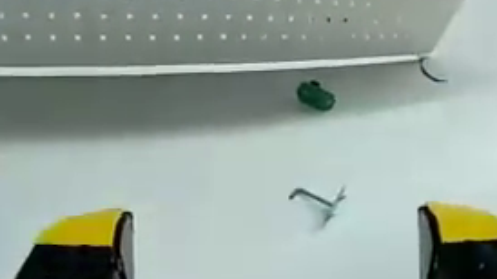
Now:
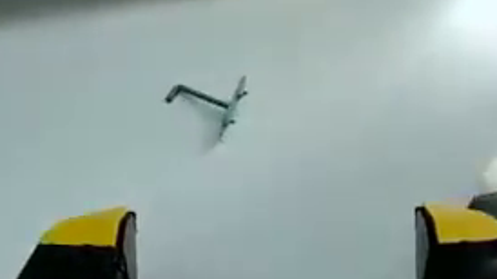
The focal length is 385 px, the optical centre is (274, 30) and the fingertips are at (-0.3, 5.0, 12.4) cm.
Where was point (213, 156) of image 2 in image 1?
[315, 240]
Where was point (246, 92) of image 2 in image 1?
[345, 196]
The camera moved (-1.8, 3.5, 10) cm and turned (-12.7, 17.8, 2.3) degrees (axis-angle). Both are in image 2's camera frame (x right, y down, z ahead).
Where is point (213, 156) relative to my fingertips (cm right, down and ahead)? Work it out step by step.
Match in image 1: (315, 240)
Lens distortion: too large to triangulate
Estimated depth ≈ 21.6 cm
Right of the camera ≈ -3.6 cm
Down from the camera ≈ 7.4 cm
Offset = (right, down, depth) - fingertips = (-3.6, 7.4, 21.6) - (-0.3, 5.0, 12.4) = (-3.3, 2.4, 9.2) cm
Between the fingers? no
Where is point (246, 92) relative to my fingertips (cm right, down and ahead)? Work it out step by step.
Match in image 1: (345, 196)
Lens distortion: too large to triangulate
Estimated depth ≈ 25.8 cm
Right of the camera = (x - centre x) · depth / focal length = (246 - 274) · 25.8 / 385 = -1.9 cm
Down from the camera = (y - centre y) · depth / focal length = (92 - 30) · 25.8 / 385 = 4.2 cm
Offset = (right, down, depth) - fingertips = (-1.9, 4.2, 25.8) - (-0.3, 5.0, 12.4) = (-1.6, -0.8, 13.4) cm
Between the fingers? no
